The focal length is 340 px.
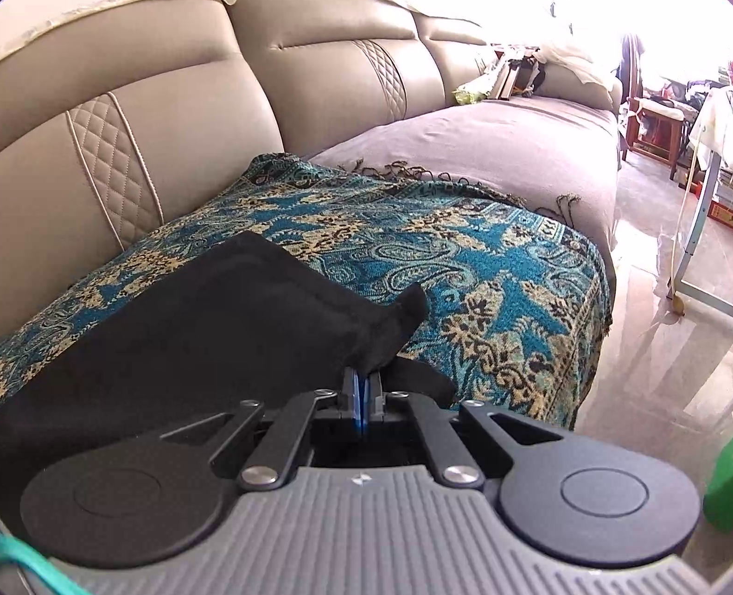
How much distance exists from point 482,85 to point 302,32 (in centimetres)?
73.0

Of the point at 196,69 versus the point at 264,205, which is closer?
the point at 264,205

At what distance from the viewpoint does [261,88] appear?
0.554 m

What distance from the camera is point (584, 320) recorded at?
0.744 ft

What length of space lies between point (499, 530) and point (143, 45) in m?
0.671

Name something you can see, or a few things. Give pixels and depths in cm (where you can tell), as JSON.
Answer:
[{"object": "black fabric pants", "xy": [190, 322]}, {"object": "teal patterned throw", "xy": [482, 257], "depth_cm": 27.5}]

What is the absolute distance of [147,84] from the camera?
1.265 feet

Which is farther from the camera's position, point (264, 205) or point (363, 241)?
point (264, 205)

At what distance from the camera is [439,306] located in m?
0.231

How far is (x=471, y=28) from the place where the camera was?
1.067 metres

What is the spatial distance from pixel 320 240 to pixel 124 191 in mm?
326

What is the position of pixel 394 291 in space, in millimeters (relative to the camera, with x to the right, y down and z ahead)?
(20, -4, 243)

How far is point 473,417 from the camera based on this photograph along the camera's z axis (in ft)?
0.260

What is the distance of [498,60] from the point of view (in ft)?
3.741

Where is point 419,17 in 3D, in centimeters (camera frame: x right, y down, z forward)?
(18.2, -92.8, 85.8)

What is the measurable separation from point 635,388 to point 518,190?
0.857m

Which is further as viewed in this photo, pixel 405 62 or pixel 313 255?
pixel 405 62

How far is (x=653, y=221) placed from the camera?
4.742 ft
